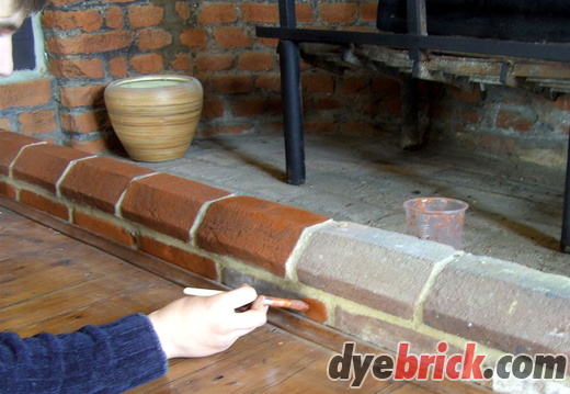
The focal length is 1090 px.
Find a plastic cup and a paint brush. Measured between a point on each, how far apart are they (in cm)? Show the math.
Plastic cup: at (436, 220), depth: about 168.2 cm
Paint brush: at (265, 299), depth: about 151.3 cm
Difference across the image: about 28.3 cm
Depth difference = 168.2 - 151.3 = 16.9 cm
Total distance = sqrt(difference across the image^2 + depth difference^2) = sqrt(28.3^2 + 16.9^2) = 33.0 cm
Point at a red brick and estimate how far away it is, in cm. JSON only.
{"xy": [254, 231], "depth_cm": 161.9}
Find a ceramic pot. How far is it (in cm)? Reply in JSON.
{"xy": [155, 114], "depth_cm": 250.7}
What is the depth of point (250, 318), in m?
1.472
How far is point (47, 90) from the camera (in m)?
2.637
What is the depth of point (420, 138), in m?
2.683
